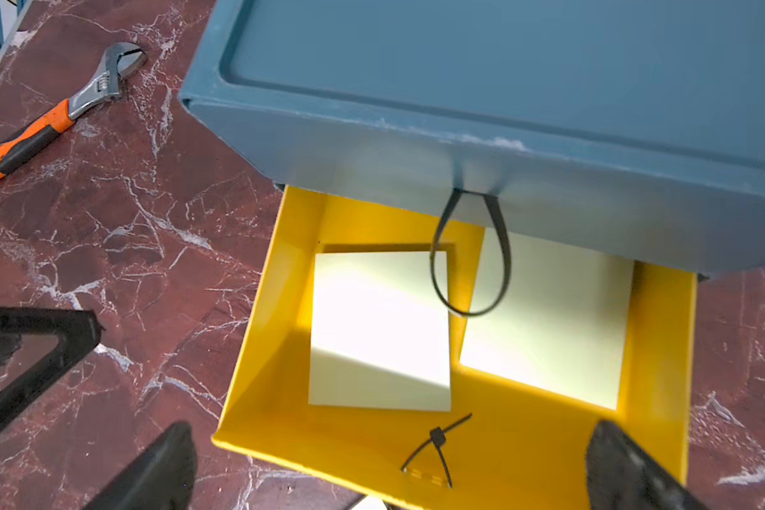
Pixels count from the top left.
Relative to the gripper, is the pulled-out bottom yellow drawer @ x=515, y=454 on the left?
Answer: no
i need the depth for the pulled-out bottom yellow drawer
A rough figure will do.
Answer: 211 mm
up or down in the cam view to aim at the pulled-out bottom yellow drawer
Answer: down
